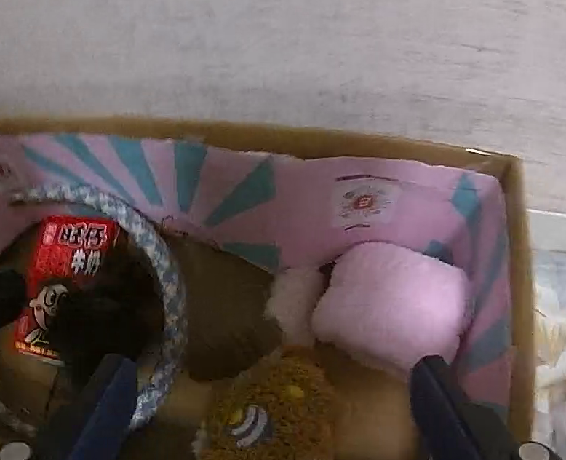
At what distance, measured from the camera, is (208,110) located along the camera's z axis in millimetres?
209

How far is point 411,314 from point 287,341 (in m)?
0.06

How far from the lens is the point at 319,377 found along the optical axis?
175mm

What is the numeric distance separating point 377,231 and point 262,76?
0.09 meters

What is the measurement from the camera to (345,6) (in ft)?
0.50

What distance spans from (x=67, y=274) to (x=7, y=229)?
0.231 feet

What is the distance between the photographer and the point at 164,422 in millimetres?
207

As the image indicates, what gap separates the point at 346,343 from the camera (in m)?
0.19

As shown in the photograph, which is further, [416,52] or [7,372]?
[7,372]

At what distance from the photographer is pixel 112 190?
0.732ft

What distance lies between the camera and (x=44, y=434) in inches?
2.85

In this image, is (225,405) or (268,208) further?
(268,208)

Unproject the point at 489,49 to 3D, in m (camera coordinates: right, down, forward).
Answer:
(0.082, -0.071, 0.153)

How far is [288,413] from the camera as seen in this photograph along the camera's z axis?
16.0cm

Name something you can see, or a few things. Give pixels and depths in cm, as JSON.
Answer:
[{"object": "brown plush toy", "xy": [270, 434], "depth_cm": 15.5}]

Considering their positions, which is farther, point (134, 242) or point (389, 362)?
point (134, 242)

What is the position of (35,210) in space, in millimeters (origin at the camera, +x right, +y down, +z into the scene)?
(-150, -13, 241)

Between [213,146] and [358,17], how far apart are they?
0.08m
